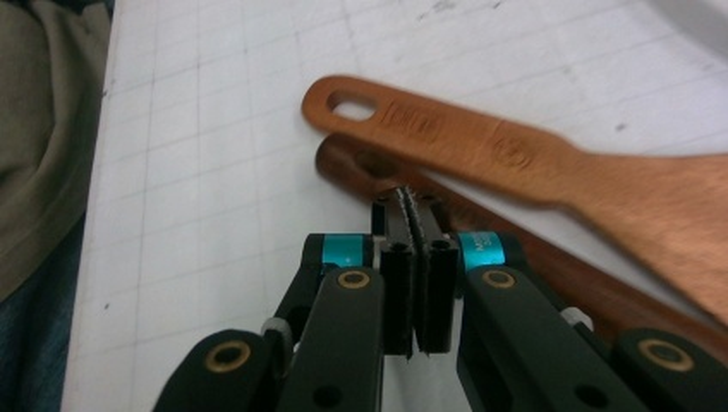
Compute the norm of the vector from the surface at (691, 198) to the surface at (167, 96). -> Somewhere around 7.7 in.
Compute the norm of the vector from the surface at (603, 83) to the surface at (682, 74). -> Somewhere around 0.9 in.
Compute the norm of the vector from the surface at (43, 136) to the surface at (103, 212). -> Somewhere around 3.8 in.
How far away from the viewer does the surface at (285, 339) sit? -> I'd say 2.5 in.
